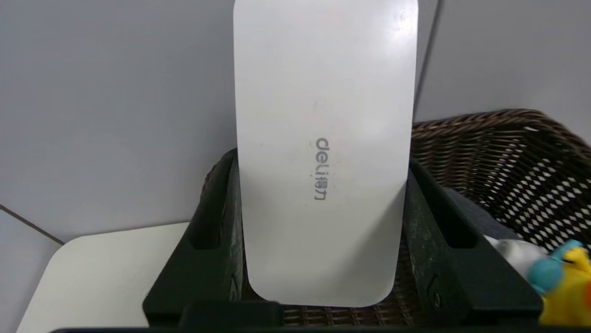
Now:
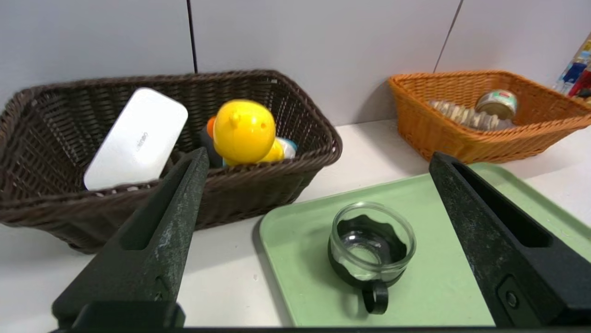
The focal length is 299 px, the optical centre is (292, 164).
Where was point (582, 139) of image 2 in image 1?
out of view
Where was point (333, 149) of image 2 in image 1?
out of view
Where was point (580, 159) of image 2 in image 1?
out of view
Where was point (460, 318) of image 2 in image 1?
out of view
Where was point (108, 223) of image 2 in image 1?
out of view
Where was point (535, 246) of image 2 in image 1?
on the gripper
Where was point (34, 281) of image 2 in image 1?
out of view
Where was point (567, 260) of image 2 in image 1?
on the gripper
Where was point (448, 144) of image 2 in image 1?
out of view
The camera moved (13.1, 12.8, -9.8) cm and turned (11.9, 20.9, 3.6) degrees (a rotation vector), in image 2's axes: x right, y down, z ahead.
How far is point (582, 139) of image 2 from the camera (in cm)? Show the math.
Same point in image 1: out of view, so can't triangulate
Depth by eye ≈ 55.9 cm
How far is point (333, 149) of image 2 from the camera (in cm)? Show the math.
Same point in image 1: out of view, so can't triangulate
Depth by eye ≈ 29.9 cm
